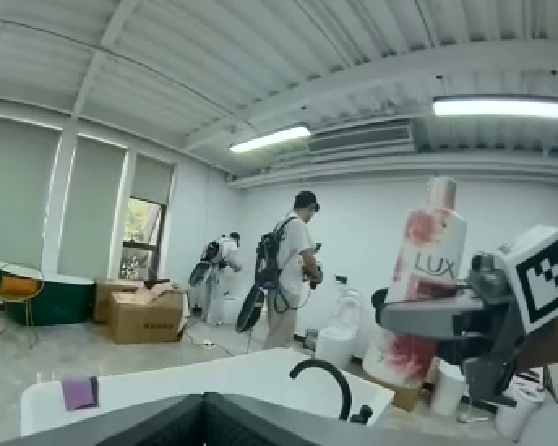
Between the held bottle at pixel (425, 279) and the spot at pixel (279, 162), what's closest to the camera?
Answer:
The held bottle at pixel (425, 279)
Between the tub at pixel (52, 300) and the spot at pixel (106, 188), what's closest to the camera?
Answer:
The tub at pixel (52, 300)
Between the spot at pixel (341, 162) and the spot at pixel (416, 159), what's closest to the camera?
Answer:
The spot at pixel (416, 159)
